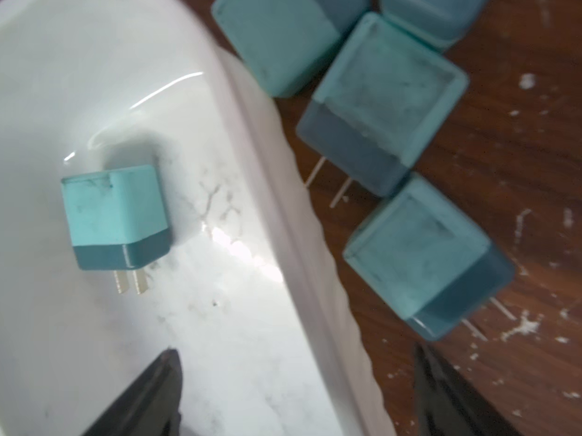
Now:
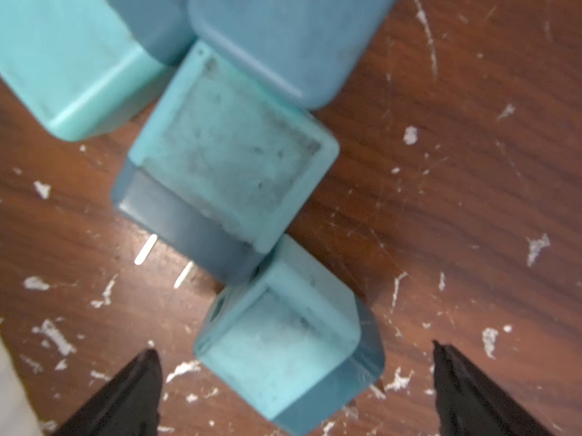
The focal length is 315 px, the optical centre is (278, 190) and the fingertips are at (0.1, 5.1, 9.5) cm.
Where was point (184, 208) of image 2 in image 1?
[350, 132]
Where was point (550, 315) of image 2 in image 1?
out of view
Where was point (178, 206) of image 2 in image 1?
[345, 131]
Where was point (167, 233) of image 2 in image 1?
[335, 153]
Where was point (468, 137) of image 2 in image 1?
out of view
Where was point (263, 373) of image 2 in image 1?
[403, 273]
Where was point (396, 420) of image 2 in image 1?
[526, 370]
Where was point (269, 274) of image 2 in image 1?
[409, 187]
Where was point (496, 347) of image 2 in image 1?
out of view
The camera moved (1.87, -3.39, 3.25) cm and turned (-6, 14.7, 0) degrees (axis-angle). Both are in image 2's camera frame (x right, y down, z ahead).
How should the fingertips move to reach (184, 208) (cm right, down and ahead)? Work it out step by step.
Same point in image 1: (350, 132)
Lens distortion: small
Corrected for the turn = (350, 132) rotated by (6, -14.7, 0) degrees = (269, 99)
Parallax in y = 99 - 208 = -109 px
Pixels from centre = 99 - 190 = -91 px
Depth = (focal length × move down - pixels from centre × move ahead) / parallax = (315 × (-3.39) - (-91) × 3.25) / (-109) = (-1067.85 - (-295.75)) / (-109) = -772.1 / (-109) = 7.1 cm
Right of the camera = (x - centre x) × depth / focal length = (184 - 278) × 7.1 / 315 = -2.1 cm
Down from the camera = (y - centre y) × depth / focal length = (208 - 190) × 7.1 / 315 = 0.4 cm
Offset = (right, down, depth) - fingertips = (-2.1, 0.4, 7.1) - (0.1, 5.1, 9.5) = (-2.2, -4.7, -2.4) cm
If I closed now, would that point be between the fingertips? no
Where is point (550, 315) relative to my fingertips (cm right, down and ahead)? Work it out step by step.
Same point in image 1: out of view, so can't triangulate
Depth ≈ 11.2 cm
Right of the camera ≈ 9.7 cm
Down from the camera ≈ 4.2 cm
Offset = (right, down, depth) - fingertips = (9.7, 4.2, 11.2) - (0.1, 5.1, 9.5) = (9.6, -0.9, 1.7) cm
If I closed now, would that point be between the fingertips? no
